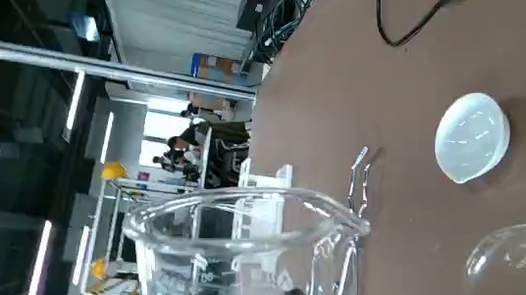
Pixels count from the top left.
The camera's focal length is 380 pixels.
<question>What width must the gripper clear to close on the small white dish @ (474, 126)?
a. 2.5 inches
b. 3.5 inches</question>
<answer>a</answer>
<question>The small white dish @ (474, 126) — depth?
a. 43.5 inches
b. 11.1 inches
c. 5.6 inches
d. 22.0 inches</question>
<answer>b</answer>
